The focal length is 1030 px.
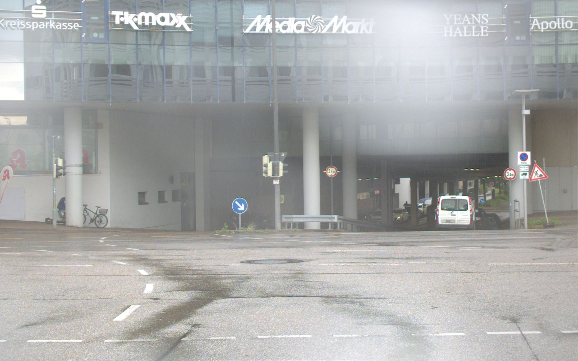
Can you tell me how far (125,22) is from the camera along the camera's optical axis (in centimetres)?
4430

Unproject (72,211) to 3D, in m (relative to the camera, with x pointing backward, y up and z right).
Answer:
(-48.44, -1.59, -10.08)

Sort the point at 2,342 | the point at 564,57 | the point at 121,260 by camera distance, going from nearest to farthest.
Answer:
the point at 2,342
the point at 121,260
the point at 564,57

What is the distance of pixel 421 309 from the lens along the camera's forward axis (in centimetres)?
1170

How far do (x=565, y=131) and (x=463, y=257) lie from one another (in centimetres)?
3666

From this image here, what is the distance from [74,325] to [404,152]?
47692mm

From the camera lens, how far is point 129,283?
1554 centimetres

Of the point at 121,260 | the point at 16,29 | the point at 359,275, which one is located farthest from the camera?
the point at 16,29

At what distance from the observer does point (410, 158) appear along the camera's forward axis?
6742 cm

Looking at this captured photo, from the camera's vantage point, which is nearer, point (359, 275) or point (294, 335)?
point (294, 335)

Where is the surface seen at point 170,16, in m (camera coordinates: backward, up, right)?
(-45.11, 6.94, -5.08)

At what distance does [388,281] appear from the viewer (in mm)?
15258

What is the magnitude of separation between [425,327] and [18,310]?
4.76 meters

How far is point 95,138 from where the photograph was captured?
49.5 metres

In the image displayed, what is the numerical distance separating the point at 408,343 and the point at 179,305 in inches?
162

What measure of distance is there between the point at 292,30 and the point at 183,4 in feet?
16.4

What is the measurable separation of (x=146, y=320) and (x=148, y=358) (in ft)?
8.30

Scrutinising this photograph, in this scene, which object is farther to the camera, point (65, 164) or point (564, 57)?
point (564, 57)

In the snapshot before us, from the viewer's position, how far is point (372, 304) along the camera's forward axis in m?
12.3

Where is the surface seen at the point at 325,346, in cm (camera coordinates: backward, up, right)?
(-915, -149, 34)

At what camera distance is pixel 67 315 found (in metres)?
11.6

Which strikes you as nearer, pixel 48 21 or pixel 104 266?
pixel 104 266

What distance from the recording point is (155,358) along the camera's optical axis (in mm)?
8607
